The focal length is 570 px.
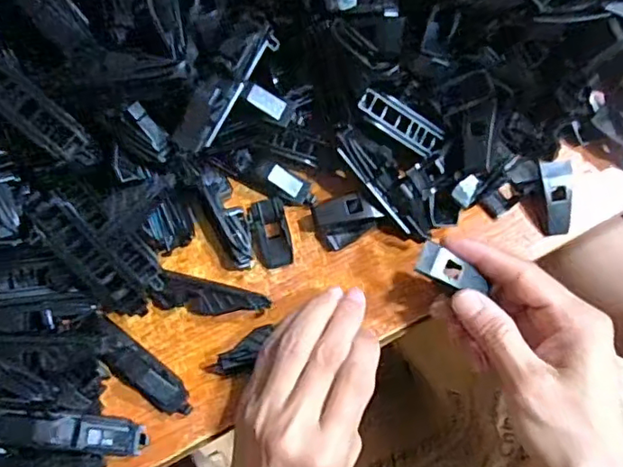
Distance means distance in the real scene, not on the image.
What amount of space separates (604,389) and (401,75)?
0.631 ft

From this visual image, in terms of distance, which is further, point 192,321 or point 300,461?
point 192,321

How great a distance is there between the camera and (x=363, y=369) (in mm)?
272

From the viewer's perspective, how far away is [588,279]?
464 millimetres

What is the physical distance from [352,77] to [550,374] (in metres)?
0.179

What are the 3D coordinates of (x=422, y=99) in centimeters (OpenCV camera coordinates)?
(6.2, -7.6, 33.1)

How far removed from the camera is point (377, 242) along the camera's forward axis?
0.334 meters

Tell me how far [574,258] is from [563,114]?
0.636ft

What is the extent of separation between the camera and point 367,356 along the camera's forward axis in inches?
11.00

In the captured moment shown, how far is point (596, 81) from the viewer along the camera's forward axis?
0.328 m

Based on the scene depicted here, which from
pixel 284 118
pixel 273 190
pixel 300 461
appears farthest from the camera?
pixel 273 190

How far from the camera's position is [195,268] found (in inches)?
12.91

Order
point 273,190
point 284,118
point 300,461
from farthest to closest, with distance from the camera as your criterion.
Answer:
point 273,190 > point 284,118 > point 300,461

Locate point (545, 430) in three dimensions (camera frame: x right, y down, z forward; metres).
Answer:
(0.103, 0.088, 0.254)

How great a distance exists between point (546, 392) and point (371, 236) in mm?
126

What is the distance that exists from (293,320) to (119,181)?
118mm

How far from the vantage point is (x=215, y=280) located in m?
0.325

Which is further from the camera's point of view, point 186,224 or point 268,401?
point 186,224

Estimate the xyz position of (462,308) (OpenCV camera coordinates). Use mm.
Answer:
(74, 38, 283)

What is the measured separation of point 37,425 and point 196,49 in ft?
0.682

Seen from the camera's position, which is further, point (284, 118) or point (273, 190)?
point (273, 190)

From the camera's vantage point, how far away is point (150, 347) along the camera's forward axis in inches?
12.38

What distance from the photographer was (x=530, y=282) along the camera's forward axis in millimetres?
276
